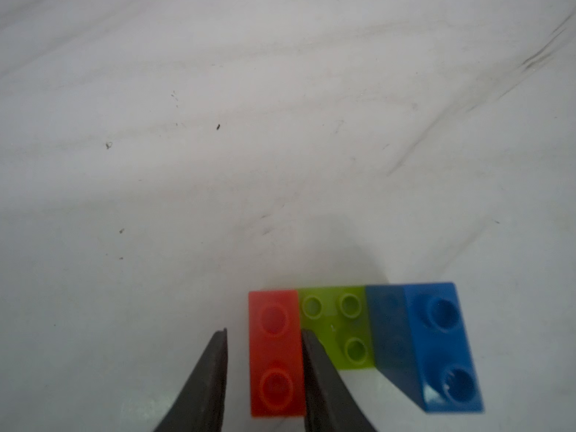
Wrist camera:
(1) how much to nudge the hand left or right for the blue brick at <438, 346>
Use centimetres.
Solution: Right by 4.8 centimeters
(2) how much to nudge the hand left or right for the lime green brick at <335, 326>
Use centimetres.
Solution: Right by 2.9 centimeters
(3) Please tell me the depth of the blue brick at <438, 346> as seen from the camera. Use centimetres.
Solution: 6.9 centimeters
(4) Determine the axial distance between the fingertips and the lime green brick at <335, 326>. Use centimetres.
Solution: 0.8 centimeters
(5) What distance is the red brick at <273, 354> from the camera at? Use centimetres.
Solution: 7.0 centimeters
